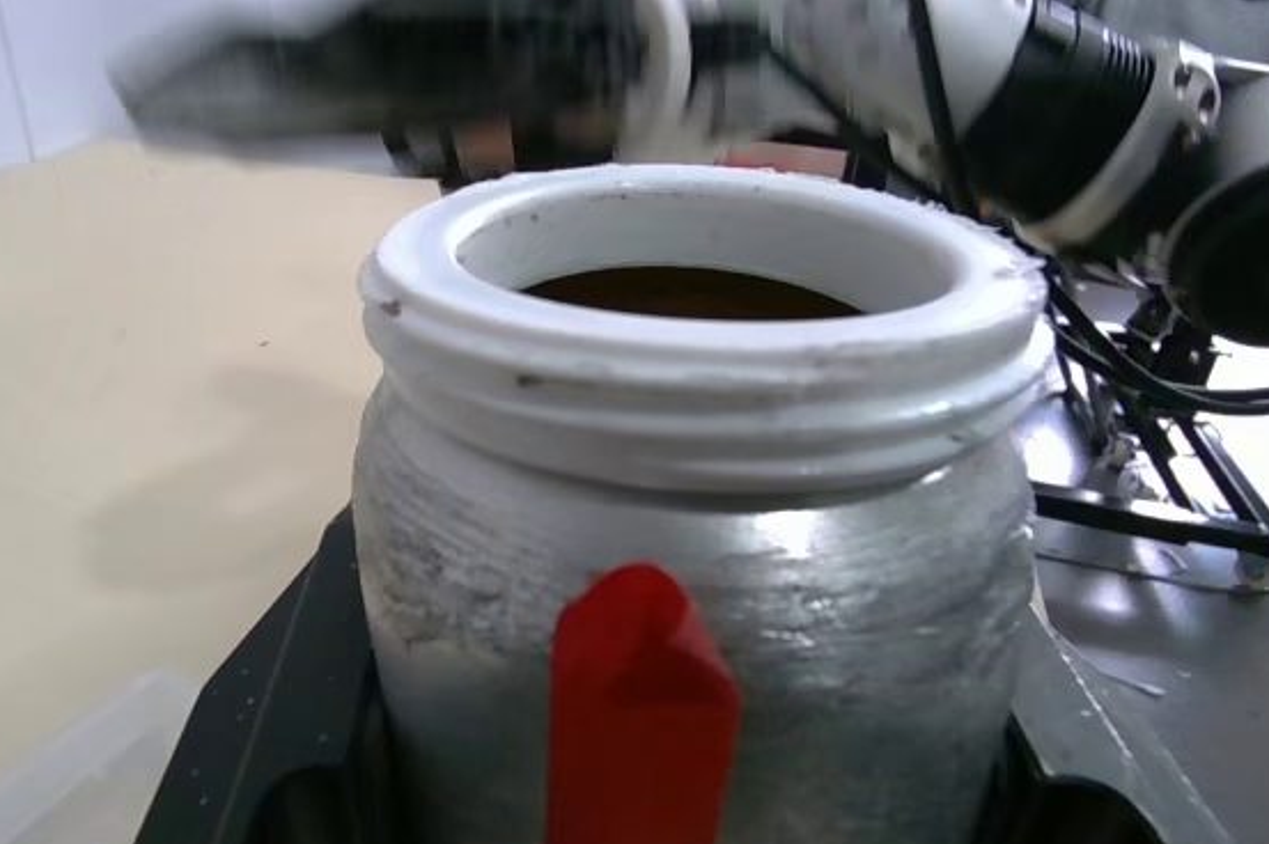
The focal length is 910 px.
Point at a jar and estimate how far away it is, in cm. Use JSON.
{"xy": [820, 473], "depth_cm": 5.4}
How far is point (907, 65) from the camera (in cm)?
25.2
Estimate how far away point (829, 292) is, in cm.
7.1
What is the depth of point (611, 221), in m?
0.074
